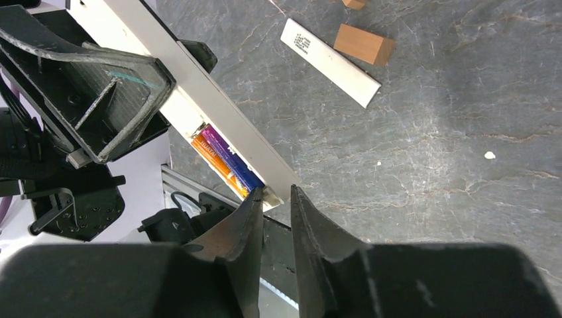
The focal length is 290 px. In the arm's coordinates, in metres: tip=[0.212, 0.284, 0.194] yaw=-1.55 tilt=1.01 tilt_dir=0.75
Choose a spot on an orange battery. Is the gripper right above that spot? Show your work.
Orange battery: at (199, 144)
Going straight down, the gripper lands at: (279, 191)
Error right in the picture ≈ -0.035 m
Error up in the picture ≈ 0.024 m
Picture right, in the arm's axes = (cos(yaw), sin(yaw)) = (cos(-1.55), sin(-1.55)) = (0.021, -1.000)
Picture up, in the arm's axes = (-sin(yaw), cos(yaw)) = (1.000, 0.021)
Move = error right × picture right + error up × picture up = -0.035 × (0.021, -1.000) + 0.024 × (1.000, 0.021) = (0.023, 0.036) m
Goal = tip + move = (0.212, 0.284) + (0.023, 0.036) = (0.235, 0.320) m
Length of the move = √(0.023² + 0.036²) = 0.043 m
Lined up (within 0.02 m)? 0.043 ≥ 0.02, so no
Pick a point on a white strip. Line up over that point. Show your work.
White strip: at (325, 59)
Going straight down, the gripper lands at: (279, 191)
Error right in the picture ≈ -0.110 m (measured in the arm's xy plane; from this camera angle, the point appears right of the landing spot)
Error up in the picture ≈ 0.092 m
Picture right, in the arm's axes = (cos(yaw), sin(yaw)) = (cos(-1.55), sin(-1.55)) = (0.021, -1.000)
Picture up, in the arm's axes = (-sin(yaw), cos(yaw)) = (1.000, 0.021)
Move = error right × picture right + error up × picture up = -0.110 × (0.021, -1.000) + 0.092 × (1.000, 0.021) = (0.090, 0.112) m
Goal = tip + move = (0.212, 0.284) + (0.090, 0.112) = (0.302, 0.396) m
Length of the move = √(0.090² + 0.112²) = 0.144 m
Lined up before the move (within 0.02 m)? 0.144 ≥ 0.02, so no
